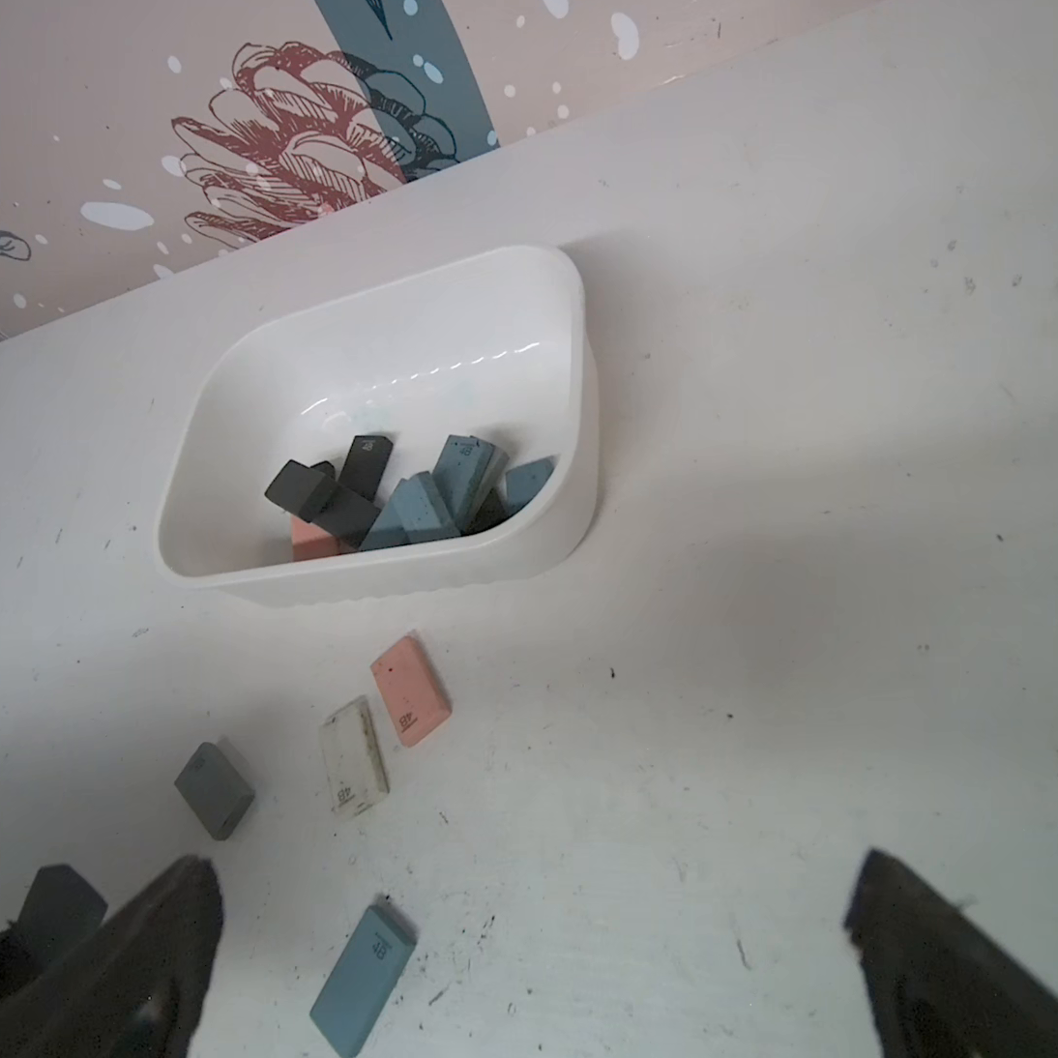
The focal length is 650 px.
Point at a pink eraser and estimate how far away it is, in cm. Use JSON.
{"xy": [401, 672], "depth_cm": 32.1}
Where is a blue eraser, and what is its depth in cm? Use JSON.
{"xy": [363, 978], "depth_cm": 26.7}
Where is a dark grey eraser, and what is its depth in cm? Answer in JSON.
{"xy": [214, 788], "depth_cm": 33.6}
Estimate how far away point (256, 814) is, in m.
0.330
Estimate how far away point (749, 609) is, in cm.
27.8
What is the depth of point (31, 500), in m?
0.543
